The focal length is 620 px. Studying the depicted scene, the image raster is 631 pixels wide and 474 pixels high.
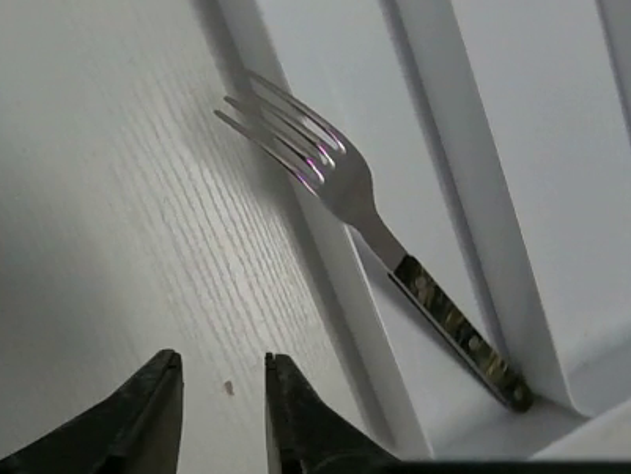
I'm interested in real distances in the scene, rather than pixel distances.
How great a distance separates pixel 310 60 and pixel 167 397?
18.7 centimetres

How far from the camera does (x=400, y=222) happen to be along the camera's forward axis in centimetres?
29.2

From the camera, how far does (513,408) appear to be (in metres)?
0.309

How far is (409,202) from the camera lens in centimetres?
29.3

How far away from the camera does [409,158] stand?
0.291 metres

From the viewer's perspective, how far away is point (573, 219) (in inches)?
12.76

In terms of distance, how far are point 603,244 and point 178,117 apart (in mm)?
223

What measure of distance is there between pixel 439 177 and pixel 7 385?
21.2 centimetres

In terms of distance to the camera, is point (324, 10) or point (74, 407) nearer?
point (74, 407)

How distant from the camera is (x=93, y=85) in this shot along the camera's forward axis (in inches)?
9.59

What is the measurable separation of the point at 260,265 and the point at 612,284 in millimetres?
189

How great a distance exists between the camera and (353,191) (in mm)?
237

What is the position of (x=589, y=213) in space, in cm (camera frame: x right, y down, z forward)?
(13.6, -1.1, 32.7)

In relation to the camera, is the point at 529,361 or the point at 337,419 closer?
the point at 337,419

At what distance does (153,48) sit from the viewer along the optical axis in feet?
0.823

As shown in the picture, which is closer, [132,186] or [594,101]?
[132,186]

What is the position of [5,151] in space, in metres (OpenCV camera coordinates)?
(-0.121, -0.034, 0.233)
